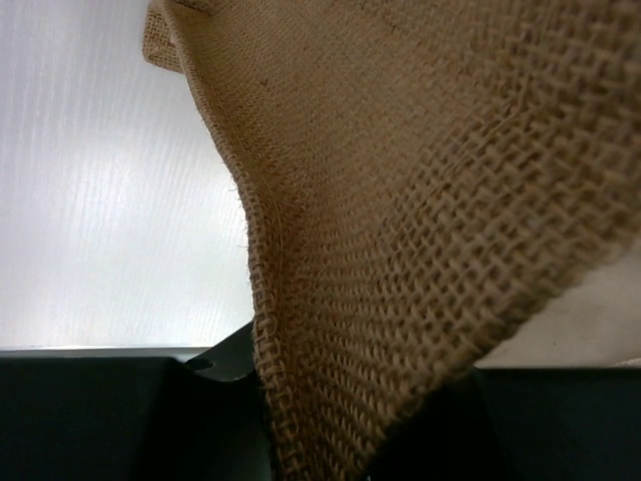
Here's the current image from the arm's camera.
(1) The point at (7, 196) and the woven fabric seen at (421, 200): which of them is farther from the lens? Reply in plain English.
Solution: That would be the point at (7, 196).
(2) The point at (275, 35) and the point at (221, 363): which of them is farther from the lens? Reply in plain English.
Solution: That would be the point at (275, 35).
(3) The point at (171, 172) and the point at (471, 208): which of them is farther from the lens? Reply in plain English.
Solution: That would be the point at (171, 172).
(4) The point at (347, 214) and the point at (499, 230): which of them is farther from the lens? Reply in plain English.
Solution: That would be the point at (347, 214).
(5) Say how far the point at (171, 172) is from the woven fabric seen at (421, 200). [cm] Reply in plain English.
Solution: Around 22.0 cm.
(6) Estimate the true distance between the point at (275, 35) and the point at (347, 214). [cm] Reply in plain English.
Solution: Around 9.1 cm, point to point.
